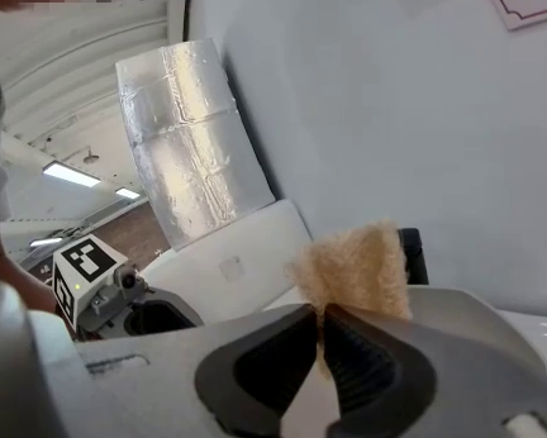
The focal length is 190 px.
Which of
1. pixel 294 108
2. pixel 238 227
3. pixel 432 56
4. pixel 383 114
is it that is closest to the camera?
pixel 432 56

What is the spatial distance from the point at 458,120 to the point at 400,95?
0.09 metres

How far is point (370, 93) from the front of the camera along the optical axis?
23.5 cm

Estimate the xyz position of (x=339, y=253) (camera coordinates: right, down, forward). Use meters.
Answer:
(0.039, 0.022, 0.110)

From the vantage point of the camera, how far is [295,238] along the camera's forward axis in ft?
1.95

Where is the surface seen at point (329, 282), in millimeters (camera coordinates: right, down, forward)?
(34, 40, 113)

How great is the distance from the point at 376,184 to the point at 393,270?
9.92 inches

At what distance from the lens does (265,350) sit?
70mm

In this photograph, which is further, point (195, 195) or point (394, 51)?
point (195, 195)

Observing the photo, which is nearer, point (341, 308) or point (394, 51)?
point (341, 308)

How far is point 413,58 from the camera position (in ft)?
0.50

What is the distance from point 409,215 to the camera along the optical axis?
0.884ft

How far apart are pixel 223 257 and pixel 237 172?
0.27m

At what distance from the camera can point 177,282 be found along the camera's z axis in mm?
490

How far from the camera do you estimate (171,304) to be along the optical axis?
237 millimetres

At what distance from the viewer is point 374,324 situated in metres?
0.07

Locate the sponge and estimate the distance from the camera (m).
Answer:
(352, 270), 0.109 m

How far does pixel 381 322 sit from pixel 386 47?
322 millimetres
